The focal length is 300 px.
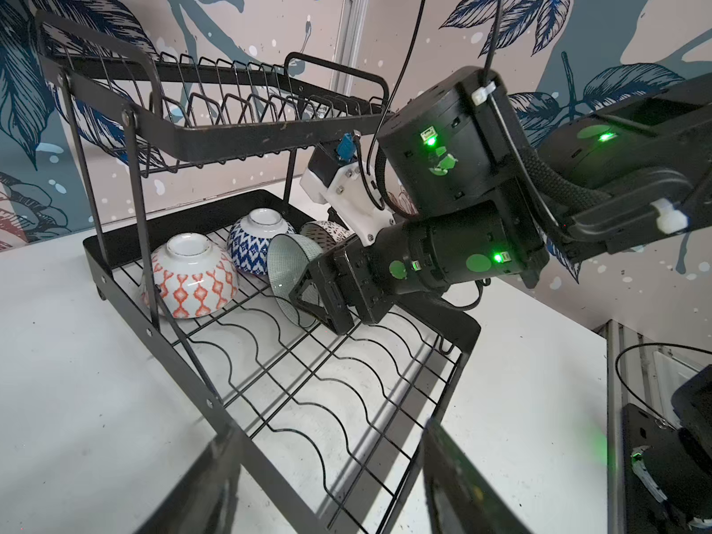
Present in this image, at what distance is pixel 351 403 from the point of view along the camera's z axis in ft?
1.10

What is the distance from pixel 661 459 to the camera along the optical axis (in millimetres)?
364

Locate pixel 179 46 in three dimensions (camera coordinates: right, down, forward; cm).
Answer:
(-28.9, -33.7, 45.7)

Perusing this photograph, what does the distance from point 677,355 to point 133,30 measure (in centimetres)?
101.1

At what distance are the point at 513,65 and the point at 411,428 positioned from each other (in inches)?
23.15

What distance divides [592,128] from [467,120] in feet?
0.28

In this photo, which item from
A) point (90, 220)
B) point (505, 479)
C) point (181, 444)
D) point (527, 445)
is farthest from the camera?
point (90, 220)

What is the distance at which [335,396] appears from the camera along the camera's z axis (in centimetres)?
33.5

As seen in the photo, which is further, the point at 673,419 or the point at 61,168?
the point at 673,419

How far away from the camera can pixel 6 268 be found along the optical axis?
339mm

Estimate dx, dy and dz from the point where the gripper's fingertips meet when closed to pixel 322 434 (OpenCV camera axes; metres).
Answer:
(-0.026, 0.109, 0.205)

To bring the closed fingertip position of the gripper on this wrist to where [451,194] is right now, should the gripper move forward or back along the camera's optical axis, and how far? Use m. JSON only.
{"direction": "forward", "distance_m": 0.086}

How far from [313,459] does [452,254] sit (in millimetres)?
219

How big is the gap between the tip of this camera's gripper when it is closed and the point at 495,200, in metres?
0.15

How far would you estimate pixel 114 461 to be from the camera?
0.776 ft

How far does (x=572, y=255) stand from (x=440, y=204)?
0.08 m

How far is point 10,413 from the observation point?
9.33 inches

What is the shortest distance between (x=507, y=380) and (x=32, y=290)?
2.026 feet

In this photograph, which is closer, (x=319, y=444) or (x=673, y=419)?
(x=319, y=444)

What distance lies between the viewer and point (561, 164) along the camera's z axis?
19.0cm

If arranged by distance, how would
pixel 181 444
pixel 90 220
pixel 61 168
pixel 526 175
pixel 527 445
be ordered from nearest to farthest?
1. pixel 526 175
2. pixel 181 444
3. pixel 527 445
4. pixel 61 168
5. pixel 90 220

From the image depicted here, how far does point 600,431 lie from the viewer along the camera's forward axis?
0.41m

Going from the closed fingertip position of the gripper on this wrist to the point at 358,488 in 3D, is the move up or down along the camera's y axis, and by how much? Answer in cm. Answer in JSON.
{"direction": "down", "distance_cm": 13.7}

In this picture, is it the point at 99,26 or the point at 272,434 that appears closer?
the point at 272,434

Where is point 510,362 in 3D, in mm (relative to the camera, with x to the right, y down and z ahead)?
(220, 129, 459)

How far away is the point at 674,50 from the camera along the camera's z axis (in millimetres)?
453

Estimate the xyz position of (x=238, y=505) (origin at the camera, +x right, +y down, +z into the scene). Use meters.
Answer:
(-0.032, 0.061, 0.080)
